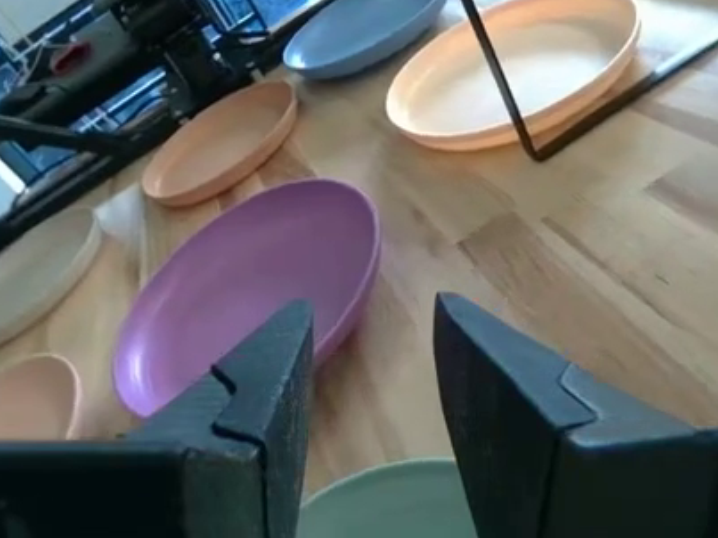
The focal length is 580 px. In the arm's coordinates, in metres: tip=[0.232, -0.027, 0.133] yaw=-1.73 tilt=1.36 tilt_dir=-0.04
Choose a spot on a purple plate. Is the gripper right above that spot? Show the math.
Purple plate: pixel (255, 284)
Where the gripper would land: below the image
Offset right in the image ≈ -0.139 m
Offset up in the image ≈ 0.228 m
Image right, in the arm's axes = (cos(yaw), sin(yaw)) = (cos(-1.73), sin(-1.73)) = (-0.159, -0.987)
Image up, in the arm's axes = (-sin(yaw), cos(yaw)) = (0.987, -0.159)
Move = offset right × image right + offset up × image up = -0.139 × (-0.159, -0.987) + 0.228 × (0.987, -0.159) = (0.247, 0.101) m
New position = tip + move = (0.232, -0.027) + (0.247, 0.101) = (0.479, 0.074) m
Distance to move = √(0.247² + 0.101²) = 0.267 m
Lined up (within 0.02 m)? 0.267 ≥ 0.02, so no
